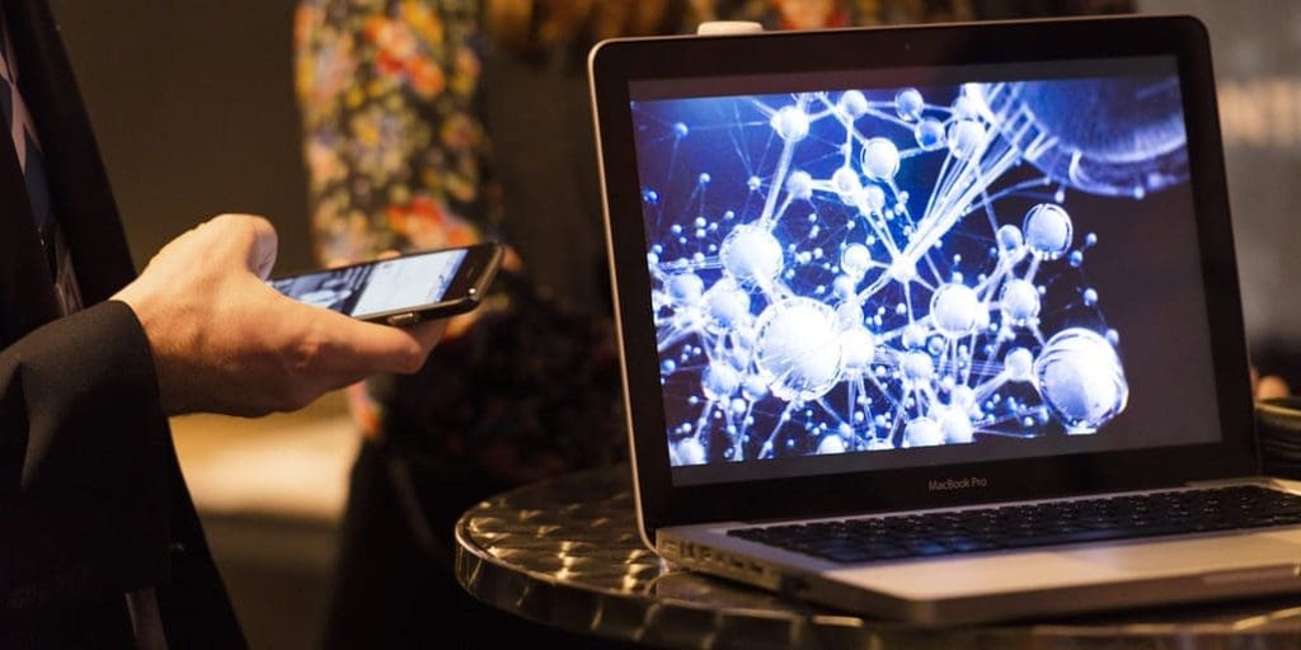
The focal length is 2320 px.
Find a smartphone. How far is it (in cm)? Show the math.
Position in the image: (399, 285)
Edges: (272, 287), (496, 272)
Span in pixels = sqrt((496 - 272)**2 + (287 - 272)**2) = 225 px
Physical span ~ 11.3 cm
Depth = focal length * physical span / span in pixels = 2320 * 11.3 / 225 = 116.5 cm
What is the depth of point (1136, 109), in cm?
117.2
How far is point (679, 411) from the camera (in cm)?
109.5
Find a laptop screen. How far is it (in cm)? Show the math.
Position in the image: (920, 264)
Edges: (649, 269), (1196, 264)
Span in pixels = sqrt((1196 - 649)**2 + (269 - 264)**2) = 547 px
Physical span ~ 26.5 cm
Depth = focal length * physical span / span in pixels = 2320 * 26.5 / 547 = 112.4 cm
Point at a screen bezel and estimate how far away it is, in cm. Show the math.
Position in the image: (917, 53)
Edges: (610, 252), (1235, 272)
Span in pixels = sqrt((1235 - 610)**2 + (272 - 252)**2) = 625 px
Physical span ~ 30.4 cm
Depth = focal length * physical span / span in pixels = 2320 * 30.4 / 625 = 112.8 cm
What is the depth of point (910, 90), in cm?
114.1
